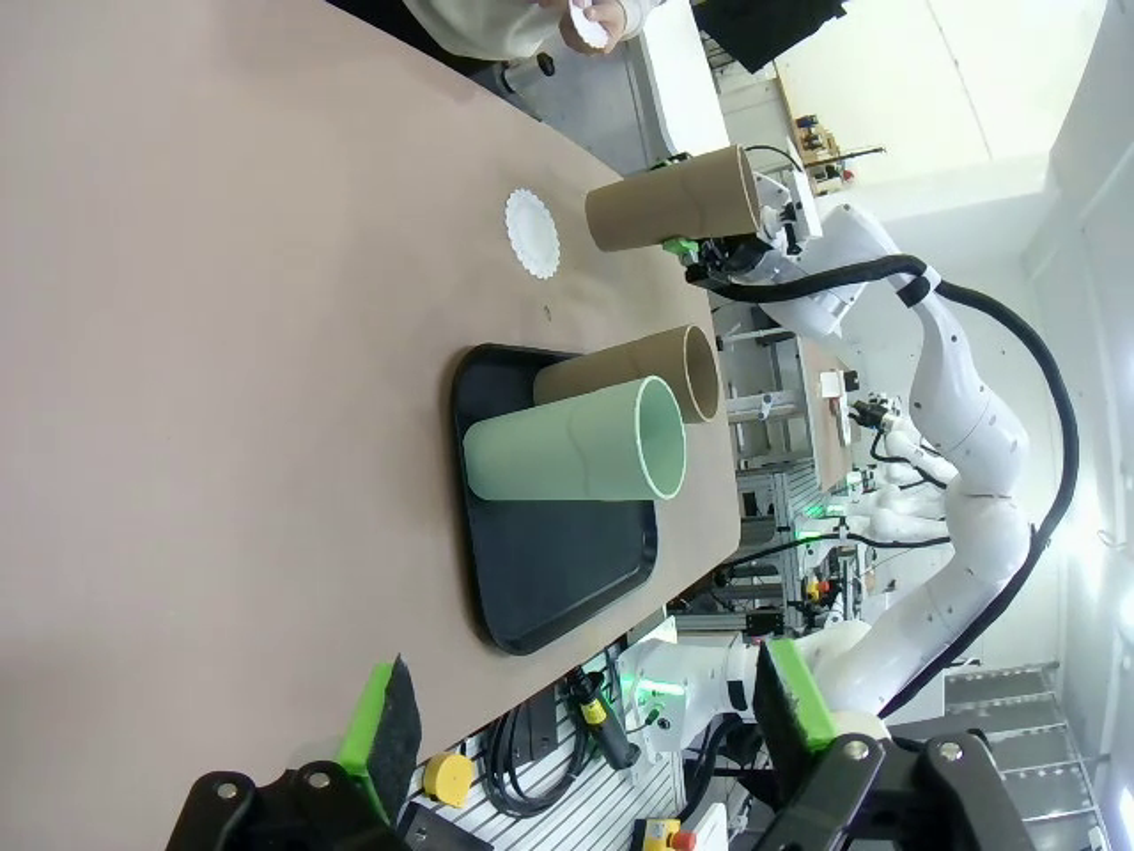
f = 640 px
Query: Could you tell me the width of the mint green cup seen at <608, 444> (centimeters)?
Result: 7.2 centimeters.
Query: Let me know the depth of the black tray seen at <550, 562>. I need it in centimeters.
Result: 58.4 centimeters.
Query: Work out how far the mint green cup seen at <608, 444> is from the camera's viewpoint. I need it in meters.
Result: 0.420 meters.
